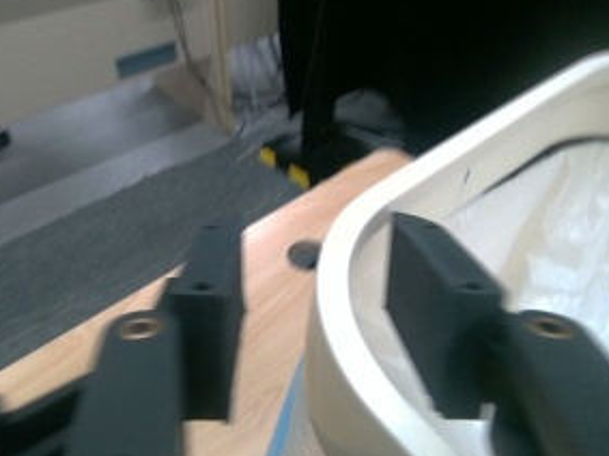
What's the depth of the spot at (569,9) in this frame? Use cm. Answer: That's 107.1 cm.
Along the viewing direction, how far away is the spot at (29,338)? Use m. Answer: 1.095 m.
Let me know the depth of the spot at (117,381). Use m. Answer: Maybe 0.060 m.
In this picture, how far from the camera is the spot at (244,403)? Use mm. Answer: Depth: 413 mm.
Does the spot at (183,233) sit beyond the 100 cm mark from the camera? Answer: yes
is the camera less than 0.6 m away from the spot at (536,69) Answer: no
